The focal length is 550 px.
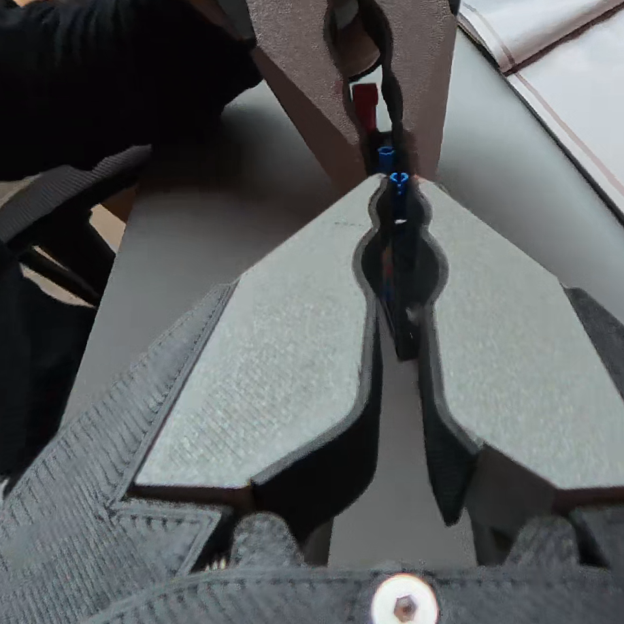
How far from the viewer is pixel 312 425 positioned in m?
0.075

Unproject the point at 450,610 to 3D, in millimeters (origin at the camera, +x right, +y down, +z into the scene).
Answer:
(13, 27, 53)

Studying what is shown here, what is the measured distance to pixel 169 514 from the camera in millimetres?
69

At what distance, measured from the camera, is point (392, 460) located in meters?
0.187

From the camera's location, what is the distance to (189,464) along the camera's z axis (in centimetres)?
7.3

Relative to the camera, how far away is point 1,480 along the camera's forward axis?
0.341m

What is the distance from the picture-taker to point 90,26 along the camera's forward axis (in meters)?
0.350

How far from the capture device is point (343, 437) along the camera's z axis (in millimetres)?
73

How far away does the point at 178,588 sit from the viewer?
0.058 m

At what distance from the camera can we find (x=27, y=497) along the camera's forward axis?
0.239ft
